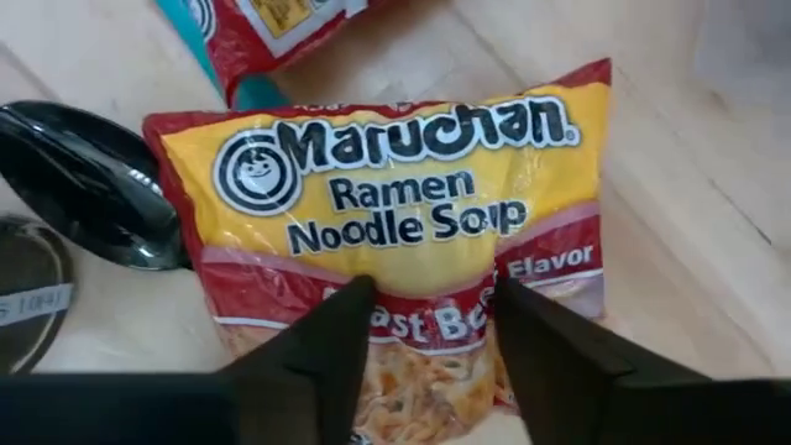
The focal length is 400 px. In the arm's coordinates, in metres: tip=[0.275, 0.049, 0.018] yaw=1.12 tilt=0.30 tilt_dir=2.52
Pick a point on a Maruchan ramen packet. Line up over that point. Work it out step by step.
Maruchan ramen packet: at (433, 195)
Where the gripper would land: (433, 293)
Error right in the picture ≈ -0.004 m
Error up in the picture ≈ 0.026 m
Picture right, in the arm's axes = (cos(yaw), sin(yaw)) = (cos(1.12), sin(1.12)) = (0.436, 0.900)
Picture up, in the arm's axes = (-sin(yaw), cos(yaw)) = (-0.900, 0.436)
Move = error right × picture right + error up × picture up = -0.004 × (0.436, 0.900) + 0.026 × (-0.900, 0.436) = (-0.025, 0.008) m
Goal = tip + move = (0.275, 0.049) + (-0.025, 0.008) = (0.250, 0.057) m
Distance to move = √((-0.025)² + 0.008²) = 0.026 m
Already lined up (within 0.02 m)? 0.026 ≥ 0.02, so no
